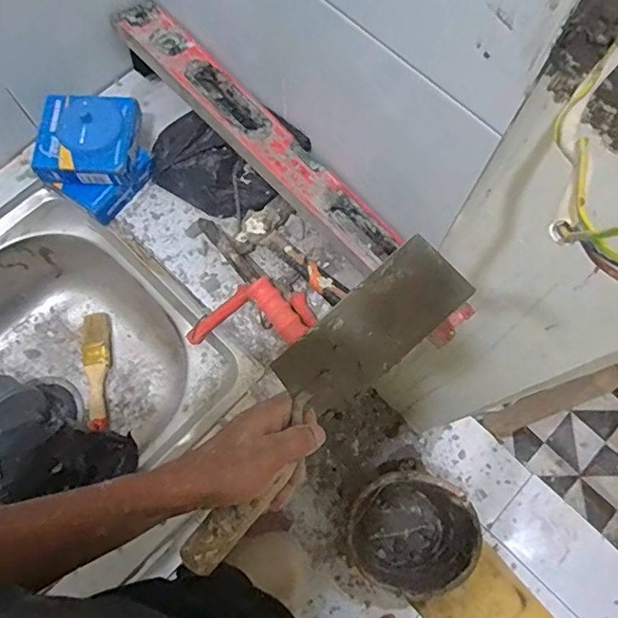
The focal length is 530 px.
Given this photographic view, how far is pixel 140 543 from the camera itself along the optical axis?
0.560 m

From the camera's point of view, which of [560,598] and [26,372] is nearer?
[26,372]

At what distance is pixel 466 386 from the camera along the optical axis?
908 millimetres

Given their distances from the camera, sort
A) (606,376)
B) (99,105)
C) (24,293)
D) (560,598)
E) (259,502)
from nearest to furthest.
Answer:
(259,502), (99,105), (24,293), (606,376), (560,598)

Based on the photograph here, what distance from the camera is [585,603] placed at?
130.9 cm

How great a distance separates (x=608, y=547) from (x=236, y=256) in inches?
50.93

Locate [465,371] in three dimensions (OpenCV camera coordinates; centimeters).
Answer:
(25.9, 10.3, 87.6)

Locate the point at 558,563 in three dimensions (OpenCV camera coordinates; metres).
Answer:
(0.639, 0.650, 1.354)

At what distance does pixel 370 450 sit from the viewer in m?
1.434

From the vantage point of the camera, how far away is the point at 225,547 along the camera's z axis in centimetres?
44.7

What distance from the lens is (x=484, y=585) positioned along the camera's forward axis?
1.354 m

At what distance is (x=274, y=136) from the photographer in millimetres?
667

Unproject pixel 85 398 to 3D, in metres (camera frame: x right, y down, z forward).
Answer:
(-0.311, 0.125, 0.736)

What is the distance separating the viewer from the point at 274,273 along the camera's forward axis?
665mm

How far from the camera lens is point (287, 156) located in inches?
25.95

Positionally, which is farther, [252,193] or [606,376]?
[606,376]

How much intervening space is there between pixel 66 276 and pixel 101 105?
0.807ft

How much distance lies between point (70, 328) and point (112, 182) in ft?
0.829

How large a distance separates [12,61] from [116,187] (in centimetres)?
28.9

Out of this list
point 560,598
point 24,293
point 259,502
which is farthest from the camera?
point 560,598

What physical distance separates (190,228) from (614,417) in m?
1.399

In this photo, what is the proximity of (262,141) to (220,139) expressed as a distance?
0.056 metres

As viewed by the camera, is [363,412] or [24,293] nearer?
[24,293]
